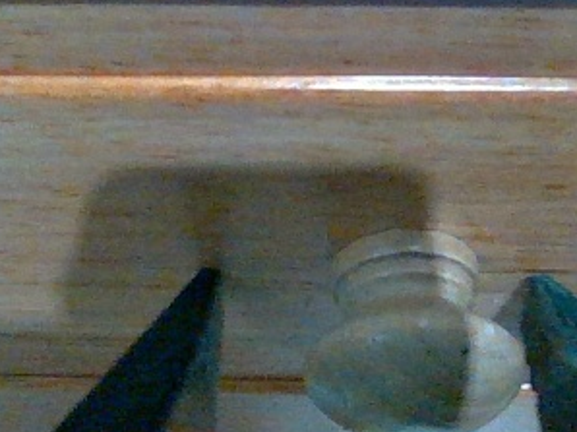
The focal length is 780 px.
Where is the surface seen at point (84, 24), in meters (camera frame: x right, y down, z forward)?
(-0.018, -0.017, 0.067)

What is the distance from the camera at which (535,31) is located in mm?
66

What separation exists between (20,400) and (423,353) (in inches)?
3.15

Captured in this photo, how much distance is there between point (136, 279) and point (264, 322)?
0.064ft

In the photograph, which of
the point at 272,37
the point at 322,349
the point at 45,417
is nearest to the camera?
the point at 272,37

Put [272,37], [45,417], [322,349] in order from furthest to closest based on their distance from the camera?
[45,417] > [322,349] > [272,37]

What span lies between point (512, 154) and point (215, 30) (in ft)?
0.109

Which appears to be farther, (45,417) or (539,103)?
(45,417)

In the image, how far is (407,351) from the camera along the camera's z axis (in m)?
0.086

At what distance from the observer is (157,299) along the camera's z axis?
105mm

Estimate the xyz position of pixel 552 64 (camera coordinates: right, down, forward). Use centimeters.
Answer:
(2.4, -1.4, 6.9)

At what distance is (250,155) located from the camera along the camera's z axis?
81 millimetres

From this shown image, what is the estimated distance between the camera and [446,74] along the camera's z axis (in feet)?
0.233

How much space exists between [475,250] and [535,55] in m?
0.032

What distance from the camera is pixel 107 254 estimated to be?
9.6 centimetres

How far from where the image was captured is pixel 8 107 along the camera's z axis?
0.242ft

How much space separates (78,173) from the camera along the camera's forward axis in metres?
0.083

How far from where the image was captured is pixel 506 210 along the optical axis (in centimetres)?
8.7

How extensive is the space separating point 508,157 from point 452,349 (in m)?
0.022

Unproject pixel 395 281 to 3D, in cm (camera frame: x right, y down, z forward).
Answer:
(1.2, 0.7, 8.9)

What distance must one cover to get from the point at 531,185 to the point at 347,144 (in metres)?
0.021

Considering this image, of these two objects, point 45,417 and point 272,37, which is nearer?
point 272,37
